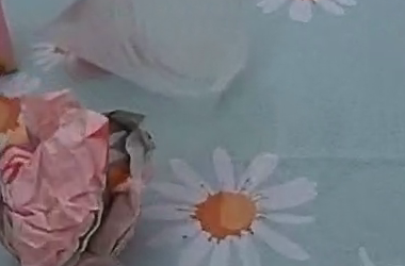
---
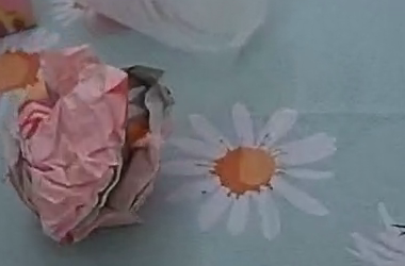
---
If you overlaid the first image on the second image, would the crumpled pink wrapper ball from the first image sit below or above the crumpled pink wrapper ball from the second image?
Below
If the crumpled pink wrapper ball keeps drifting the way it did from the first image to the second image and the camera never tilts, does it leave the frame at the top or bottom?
Top
